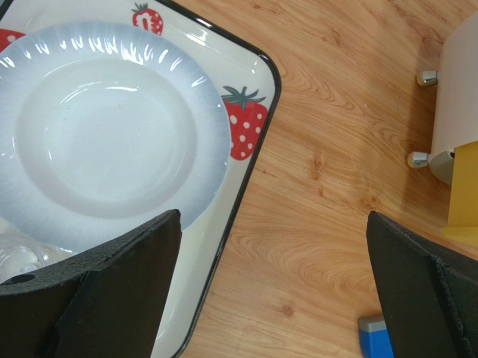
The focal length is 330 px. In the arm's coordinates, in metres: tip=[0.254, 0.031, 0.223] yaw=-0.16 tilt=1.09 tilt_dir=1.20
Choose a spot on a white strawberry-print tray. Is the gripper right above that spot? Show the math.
White strawberry-print tray: pixel (242, 71)
Going straight down, the gripper lands at: (199, 228)
Gap right in the picture ≈ 0.039 m
Gap up in the picture ≈ 0.180 m
Picture right, in the arm's axes = (cos(yaw), sin(yaw)) = (cos(-0.16), sin(-0.16)) = (0.987, -0.159)
Picture up, in the arm's axes = (-sin(yaw), cos(yaw)) = (0.159, 0.987)
Move = gap right × picture right + gap up × picture up = 0.039 × (0.987, -0.159) + 0.180 × (0.159, 0.987) = (0.067, 0.171) m
Target = tip + move = (0.254, 0.031) + (0.067, 0.171) = (0.321, 0.202) m
Distance to move = √(0.067² + 0.171²) = 0.184 m
Lined up (within 0.02 m)? 0.184 ≥ 0.02, so no
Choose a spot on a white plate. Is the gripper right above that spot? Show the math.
White plate: pixel (97, 125)
Going straight down, the gripper lands at: (199, 228)
Gap right in the picture ≈ -0.102 m
Gap up in the picture ≈ 0.094 m
Picture right, in the arm's axes = (cos(yaw), sin(yaw)) = (cos(-0.16), sin(-0.16)) = (0.987, -0.159)
Picture up, in the arm's axes = (-sin(yaw), cos(yaw)) = (0.159, 0.987)
Move = gap right × picture right + gap up × picture up = -0.102 × (0.987, -0.159) + 0.094 × (0.159, 0.987) = (-0.086, 0.109) m
Target = tip + move = (0.254, 0.031) + (-0.086, 0.109) = (0.168, 0.140) m
Distance to move = √((-0.086)² + 0.109²) = 0.139 m
Lined up (within 0.02 m)? 0.139 ≥ 0.02, so no
